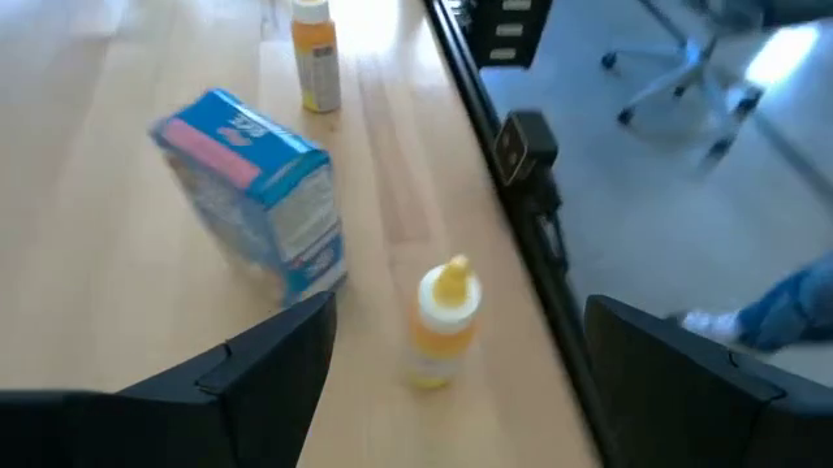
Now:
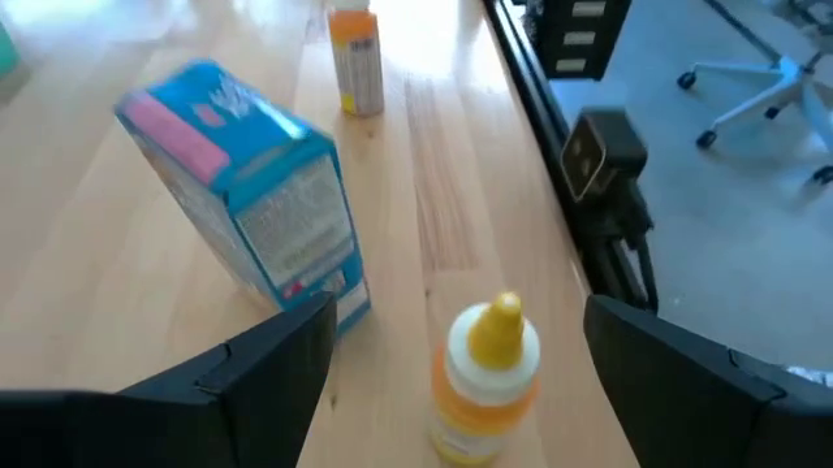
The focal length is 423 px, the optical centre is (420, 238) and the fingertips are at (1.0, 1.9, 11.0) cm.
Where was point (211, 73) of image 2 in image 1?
[227, 102]
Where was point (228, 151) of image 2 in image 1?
[258, 166]
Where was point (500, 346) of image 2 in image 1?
[454, 291]
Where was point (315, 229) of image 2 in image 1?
[313, 219]
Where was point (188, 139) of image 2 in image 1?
[223, 156]
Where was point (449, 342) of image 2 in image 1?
[420, 294]
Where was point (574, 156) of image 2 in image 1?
[504, 148]
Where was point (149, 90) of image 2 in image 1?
[179, 116]
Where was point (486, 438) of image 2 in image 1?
[445, 361]
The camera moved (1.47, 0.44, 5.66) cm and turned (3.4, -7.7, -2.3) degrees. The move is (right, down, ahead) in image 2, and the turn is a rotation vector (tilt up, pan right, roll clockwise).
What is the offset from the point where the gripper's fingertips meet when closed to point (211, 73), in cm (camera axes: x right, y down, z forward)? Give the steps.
In image 1: (227, 102)
Lens distortion: small
With the camera's turn undone = (227, 102) rotated by (-3.4, 7.7, 2.3) degrees = (299, 129)
Parallax in x = 299 − 211 = 88 px
Pixels from centre = 299 − 420 = -121 px
Depth = (focal length × move right − pixels from centre × move ahead) ÷ parallax = (423 × 1.47 − (-121) × 5.66) ÷ 88 = (621.81 − (-684.86)) ÷ 88 = 1306.67 ÷ 88 = 14.8 cm
Right of the camera = (x − centre x) × depth ÷ focal length = (211 − 420) × 14.8 ÷ 423 = -7.3 cm
Down from the camera = (y − centre y) × depth ÷ focal length = (73 − 238) × 14.8 ÷ 423 = -5.8 cm
Offset = (right, down, depth) − fingertips = (-7.3, -5.8, 14.8) − (1.0, 1.9, 11.0) = (-8.3, -7.7, 3.8) cm
Between the fingers? no
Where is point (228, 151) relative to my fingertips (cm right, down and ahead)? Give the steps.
In image 1: (258, 166)
Lens distortion: small
With the camera's turn undone = (258, 166) rotated by (-3.4, 7.7, 2.3) degrees = (324, 189)
Parallax in x = 324 − 228 = 96 px
Pixels from centre = 324 − 420 = -96 px
Depth = (focal length × move right − pixels from centre × move ahead) ÷ parallax = (423 × 1.47 − (-96) × 5.66) ÷ 96 = (621.81 − (-543.36)) ÷ 96 = 1165.17 ÷ 96 = 12.1 cm
Right of the camera = (x − centre x) × depth ÷ focal length = (228 − 420) × 12.1 ÷ 423 = -5.5 cm
Down from the camera = (y − centre y) × depth ÷ focal length = (151 − 238) × 12.1 ÷ 423 = -2.5 cm
Offset = (right, down, depth) − fingertips = (-5.5, -2.5, 12.1) − (1.0, 1.9, 11.0) = (-6.5, -4.4, 1.1) cm
Between the fingers? no
